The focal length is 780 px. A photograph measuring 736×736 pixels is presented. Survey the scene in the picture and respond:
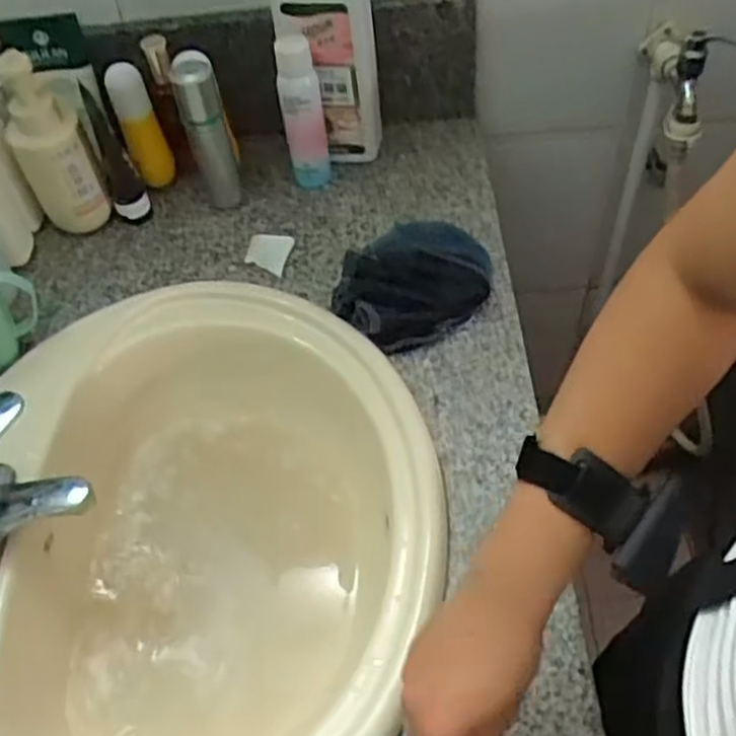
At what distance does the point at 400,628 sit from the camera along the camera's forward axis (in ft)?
1.928

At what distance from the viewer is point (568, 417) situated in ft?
1.500

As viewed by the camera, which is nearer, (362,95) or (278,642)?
(278,642)

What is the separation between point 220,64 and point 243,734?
2.168 ft

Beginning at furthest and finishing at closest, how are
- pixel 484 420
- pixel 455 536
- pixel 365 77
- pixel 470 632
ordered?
pixel 365 77
pixel 484 420
pixel 455 536
pixel 470 632

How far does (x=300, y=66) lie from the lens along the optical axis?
0.773 metres

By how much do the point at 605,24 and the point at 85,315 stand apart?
669mm

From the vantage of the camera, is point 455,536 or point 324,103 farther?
point 324,103

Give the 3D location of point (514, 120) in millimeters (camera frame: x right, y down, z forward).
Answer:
(182, -308, 974)

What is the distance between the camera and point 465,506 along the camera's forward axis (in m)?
0.651

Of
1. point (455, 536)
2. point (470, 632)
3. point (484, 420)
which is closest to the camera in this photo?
point (470, 632)

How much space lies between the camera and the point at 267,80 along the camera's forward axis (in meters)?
0.856

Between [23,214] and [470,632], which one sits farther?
[23,214]

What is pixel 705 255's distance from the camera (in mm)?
391

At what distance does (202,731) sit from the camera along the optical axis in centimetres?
62.6

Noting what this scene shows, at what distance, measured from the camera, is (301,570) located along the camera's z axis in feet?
2.343

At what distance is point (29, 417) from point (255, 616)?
10.97 inches

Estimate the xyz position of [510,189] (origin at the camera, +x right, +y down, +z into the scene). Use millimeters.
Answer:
(204, -256, 1119)

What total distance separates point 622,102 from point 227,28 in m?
0.513

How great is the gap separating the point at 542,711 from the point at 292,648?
0.739ft

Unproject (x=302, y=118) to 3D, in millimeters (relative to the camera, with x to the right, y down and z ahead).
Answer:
(-69, -263, 824)

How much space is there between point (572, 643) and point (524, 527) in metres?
0.175

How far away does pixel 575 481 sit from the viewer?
0.442 metres
